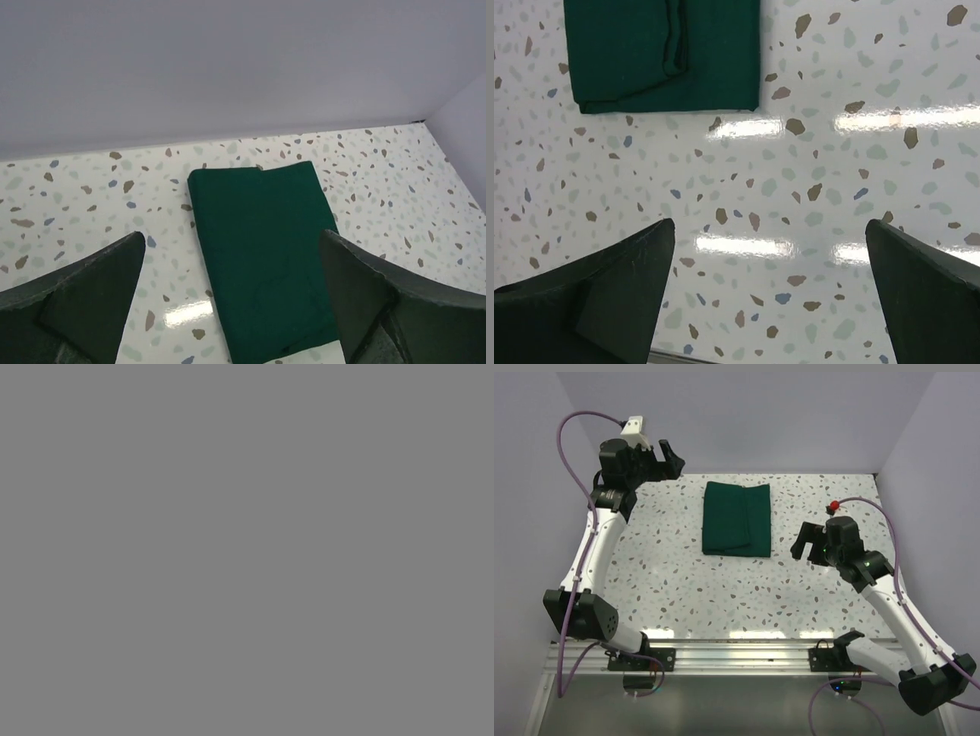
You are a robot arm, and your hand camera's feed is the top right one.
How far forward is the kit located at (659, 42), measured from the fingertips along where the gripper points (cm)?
About 27.7 cm, forward only.
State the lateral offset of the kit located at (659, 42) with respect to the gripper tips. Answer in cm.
About 12.5 cm left, I think.
